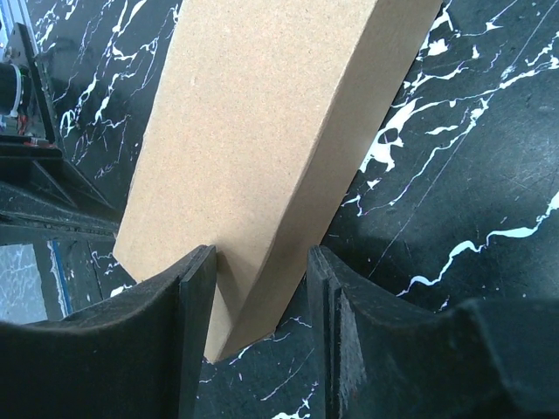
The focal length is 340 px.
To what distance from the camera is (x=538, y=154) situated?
0.125 meters

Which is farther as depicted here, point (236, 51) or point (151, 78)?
point (151, 78)

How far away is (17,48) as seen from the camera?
440mm

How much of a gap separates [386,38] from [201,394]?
0.769 ft

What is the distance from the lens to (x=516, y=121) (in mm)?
129

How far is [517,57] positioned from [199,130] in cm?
13.2

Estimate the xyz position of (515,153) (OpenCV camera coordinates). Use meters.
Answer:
(0.090, -0.023, 0.129)

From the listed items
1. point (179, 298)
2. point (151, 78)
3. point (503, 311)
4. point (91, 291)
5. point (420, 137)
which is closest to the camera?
point (503, 311)

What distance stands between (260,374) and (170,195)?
0.384 feet

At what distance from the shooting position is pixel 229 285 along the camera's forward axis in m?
0.147

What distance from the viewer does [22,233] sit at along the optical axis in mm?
202

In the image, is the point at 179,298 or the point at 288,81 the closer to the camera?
the point at 179,298

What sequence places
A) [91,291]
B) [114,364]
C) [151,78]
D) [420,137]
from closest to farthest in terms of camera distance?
1. [114,364]
2. [420,137]
3. [151,78]
4. [91,291]

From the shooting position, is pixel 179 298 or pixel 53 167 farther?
pixel 53 167

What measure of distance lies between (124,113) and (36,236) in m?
0.134

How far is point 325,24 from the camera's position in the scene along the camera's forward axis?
0.121 metres

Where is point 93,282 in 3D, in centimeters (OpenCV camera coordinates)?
(-18.0, 6.7, 32.8)

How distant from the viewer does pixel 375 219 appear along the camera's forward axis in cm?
16.2

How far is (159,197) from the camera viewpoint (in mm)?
173

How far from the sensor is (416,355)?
0.147ft

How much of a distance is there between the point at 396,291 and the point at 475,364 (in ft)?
0.421

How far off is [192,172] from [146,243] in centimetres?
5.0

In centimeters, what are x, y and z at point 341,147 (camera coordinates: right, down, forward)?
(2.5, -2.7, 14.1)
